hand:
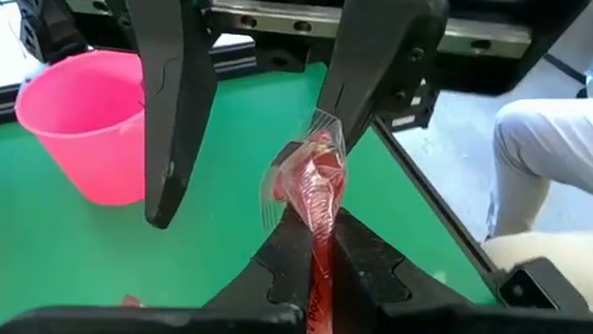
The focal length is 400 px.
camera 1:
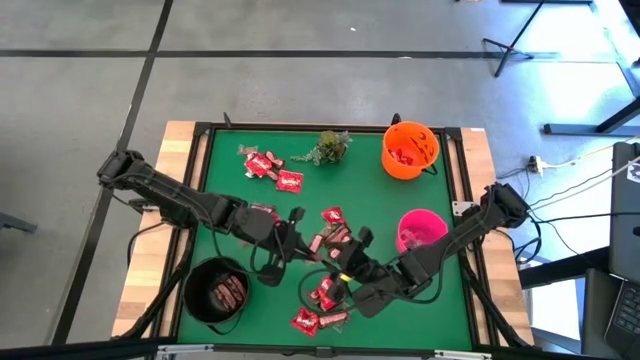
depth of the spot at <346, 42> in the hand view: 118 millimeters
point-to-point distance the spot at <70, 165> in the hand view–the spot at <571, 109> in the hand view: 807 millimeters
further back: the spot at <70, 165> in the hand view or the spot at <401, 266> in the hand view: The spot at <70, 165> in the hand view
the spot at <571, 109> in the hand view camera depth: 751 millimeters
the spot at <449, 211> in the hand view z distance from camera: 423 millimeters
